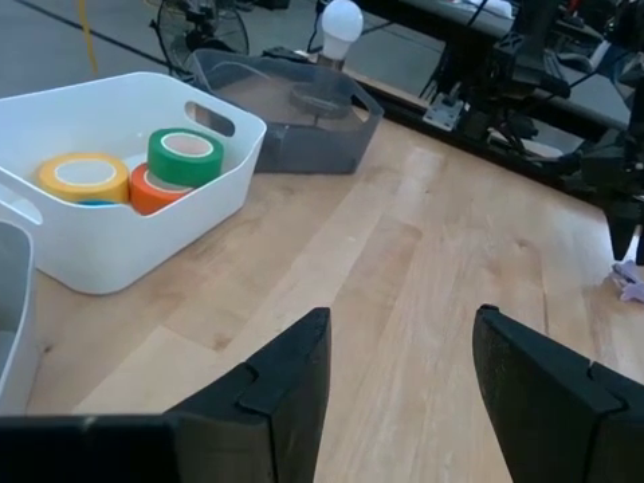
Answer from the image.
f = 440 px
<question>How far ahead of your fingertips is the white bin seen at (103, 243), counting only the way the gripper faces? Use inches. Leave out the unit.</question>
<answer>5.9</answer>
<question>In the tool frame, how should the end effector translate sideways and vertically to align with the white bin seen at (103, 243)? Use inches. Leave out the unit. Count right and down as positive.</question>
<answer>-6.5, 1.3</answer>
